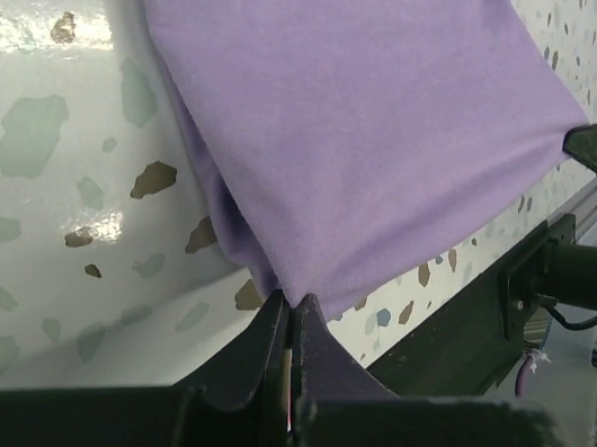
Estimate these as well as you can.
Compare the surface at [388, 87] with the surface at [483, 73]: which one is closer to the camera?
surface at [388, 87]
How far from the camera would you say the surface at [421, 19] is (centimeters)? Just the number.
24.2
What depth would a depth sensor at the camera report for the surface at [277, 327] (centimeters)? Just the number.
10.8
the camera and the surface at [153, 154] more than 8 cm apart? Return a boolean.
true
